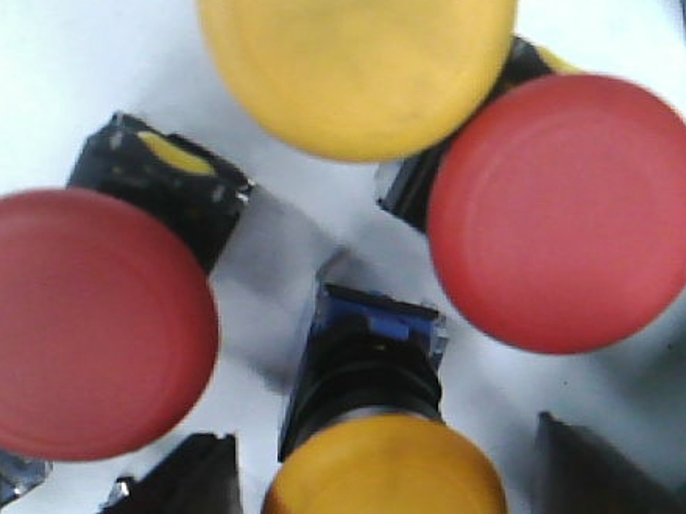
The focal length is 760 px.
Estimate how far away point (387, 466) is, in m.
0.112
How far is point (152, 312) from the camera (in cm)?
9.9
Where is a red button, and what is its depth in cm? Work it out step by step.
Pixel: (572, 203)
Edges: (569, 77), (569, 352)
Size in the image = 352 − 77 = 275 px
True size ≈ 3.7 cm
Distance = focal length × true size ÷ size in the image = 760 × 3.7 ÷ 275 = 10.2 cm
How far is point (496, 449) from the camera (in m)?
0.200
